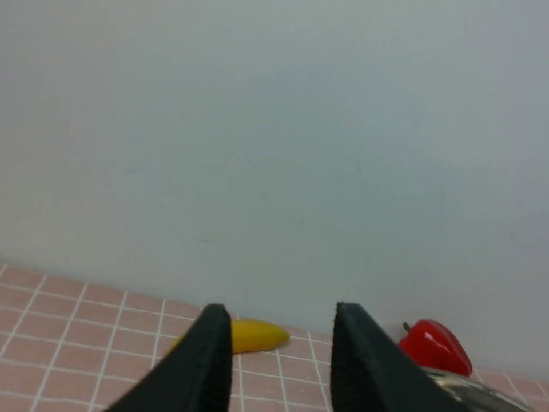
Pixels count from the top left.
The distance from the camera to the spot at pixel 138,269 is 64.0 cm.
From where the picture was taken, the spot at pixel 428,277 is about 66.7 cm away.
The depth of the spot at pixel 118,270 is 63.9 cm.
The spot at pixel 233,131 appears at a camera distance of 57.9 cm.
